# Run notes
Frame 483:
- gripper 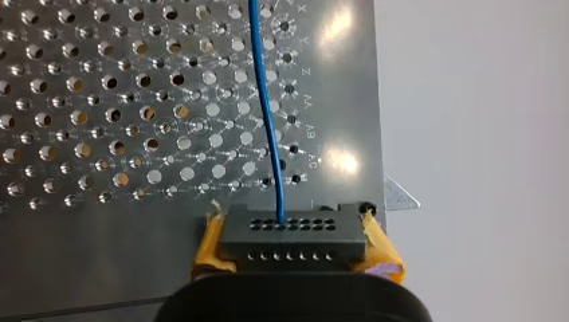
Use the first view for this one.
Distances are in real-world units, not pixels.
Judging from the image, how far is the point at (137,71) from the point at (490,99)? About 24.7 cm, straight-line.
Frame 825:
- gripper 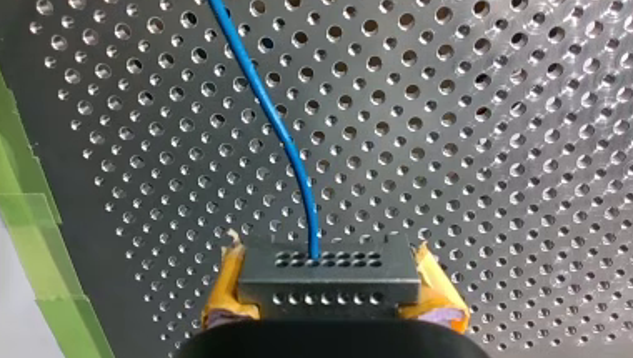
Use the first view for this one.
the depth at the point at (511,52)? 29.9 cm.
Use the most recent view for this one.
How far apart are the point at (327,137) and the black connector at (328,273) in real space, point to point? Around 20.0 cm, point to point.
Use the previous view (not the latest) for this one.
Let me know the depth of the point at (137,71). Somewhere near 24.9 cm.
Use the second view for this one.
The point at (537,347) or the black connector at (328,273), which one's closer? Going with the black connector at (328,273).
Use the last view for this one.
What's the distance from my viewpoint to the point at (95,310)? I'd say 39.2 cm.
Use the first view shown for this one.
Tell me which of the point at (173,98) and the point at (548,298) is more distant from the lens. The point at (548,298) is the farther one.
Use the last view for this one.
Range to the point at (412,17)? Close to 28.6 cm.
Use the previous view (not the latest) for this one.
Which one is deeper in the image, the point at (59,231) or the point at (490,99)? The point at (490,99) is further.
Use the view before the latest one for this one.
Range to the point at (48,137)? It's roughly 24.4 cm from the lens.
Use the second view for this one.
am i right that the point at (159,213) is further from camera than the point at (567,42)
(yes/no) yes
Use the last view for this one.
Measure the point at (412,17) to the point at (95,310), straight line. They're about 31.7 cm apart.
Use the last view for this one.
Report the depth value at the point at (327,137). About 31.5 cm from the camera.
